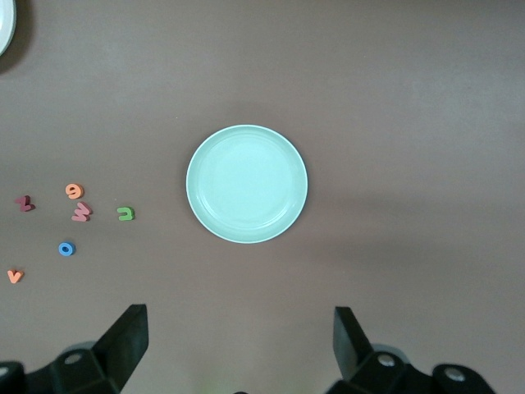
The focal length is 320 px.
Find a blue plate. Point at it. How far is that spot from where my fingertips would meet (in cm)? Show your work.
Where the fingertips would meet: pixel (243, 313), depth: about 16.4 cm
Blue plate: pixel (247, 180), depth: about 53.9 cm
Ahead = object depth - fingertip depth = 53.9 - 16.4 = 37.5 cm
Right of the fingertips: about -1.8 cm
Down from the fingertips: about -9.0 cm
Total distance = sqrt(ahead^2 + right^2 + down^2) = sqrt(37.5^2 + (-1.8)^2 + (-9.0)^2) = 38.6 cm
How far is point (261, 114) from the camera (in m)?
0.519
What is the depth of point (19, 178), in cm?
54.0
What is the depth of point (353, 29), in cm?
49.1
